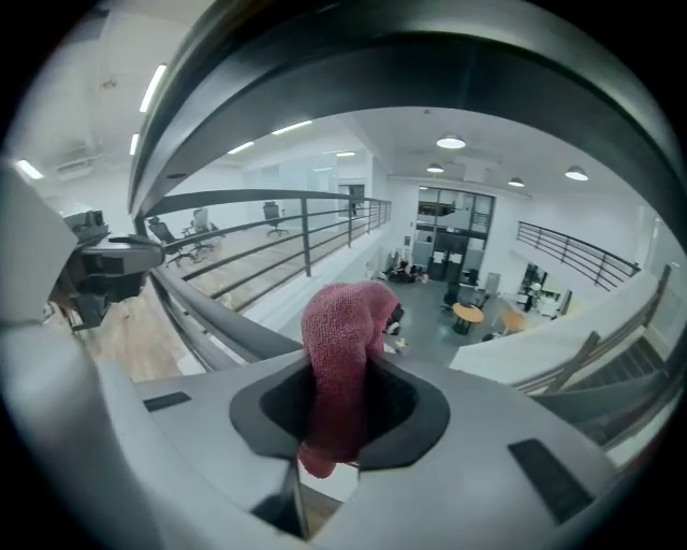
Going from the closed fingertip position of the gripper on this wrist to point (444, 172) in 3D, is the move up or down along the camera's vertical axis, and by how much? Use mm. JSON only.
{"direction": "up", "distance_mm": 3883}

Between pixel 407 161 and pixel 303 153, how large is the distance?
4.22 m

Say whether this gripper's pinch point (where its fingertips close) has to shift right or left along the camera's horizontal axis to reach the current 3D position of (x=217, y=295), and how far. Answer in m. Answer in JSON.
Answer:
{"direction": "left", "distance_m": 0.767}

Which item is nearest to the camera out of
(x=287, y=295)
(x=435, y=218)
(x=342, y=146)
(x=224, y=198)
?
(x=224, y=198)

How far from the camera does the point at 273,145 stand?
184.58 inches

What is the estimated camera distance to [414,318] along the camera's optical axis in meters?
5.26

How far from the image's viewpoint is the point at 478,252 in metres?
6.46

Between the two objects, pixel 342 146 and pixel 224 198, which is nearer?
pixel 224 198

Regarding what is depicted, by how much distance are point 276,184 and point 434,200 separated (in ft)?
22.19

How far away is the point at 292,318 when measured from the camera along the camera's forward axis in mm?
1188

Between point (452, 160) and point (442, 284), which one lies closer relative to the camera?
point (452, 160)

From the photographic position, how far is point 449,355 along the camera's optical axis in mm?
3772

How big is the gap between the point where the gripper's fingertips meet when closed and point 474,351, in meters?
2.40

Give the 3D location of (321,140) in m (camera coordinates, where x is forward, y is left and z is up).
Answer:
(4.178, 0.647, 4.042)

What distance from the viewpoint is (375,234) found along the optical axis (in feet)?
13.26

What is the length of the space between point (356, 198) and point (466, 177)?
455.2 cm

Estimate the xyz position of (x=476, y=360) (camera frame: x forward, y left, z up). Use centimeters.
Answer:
(158.2, -172.4, -115.2)

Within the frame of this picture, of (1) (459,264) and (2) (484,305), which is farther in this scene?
(1) (459,264)

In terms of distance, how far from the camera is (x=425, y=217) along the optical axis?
6.97 meters

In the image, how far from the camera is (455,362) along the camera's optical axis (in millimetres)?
1764

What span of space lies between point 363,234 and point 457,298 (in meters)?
4.38

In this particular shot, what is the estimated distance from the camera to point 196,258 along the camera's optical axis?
109.05 inches

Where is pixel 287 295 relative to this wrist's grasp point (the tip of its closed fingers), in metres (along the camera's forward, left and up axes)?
(1.351, 0.509, -0.177)

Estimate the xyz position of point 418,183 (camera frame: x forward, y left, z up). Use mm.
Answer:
(6272, -3338, 3894)

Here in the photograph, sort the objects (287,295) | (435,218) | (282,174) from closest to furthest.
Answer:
1. (287,295)
2. (282,174)
3. (435,218)

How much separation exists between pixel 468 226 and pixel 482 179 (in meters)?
2.80

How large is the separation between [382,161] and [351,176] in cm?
301.2
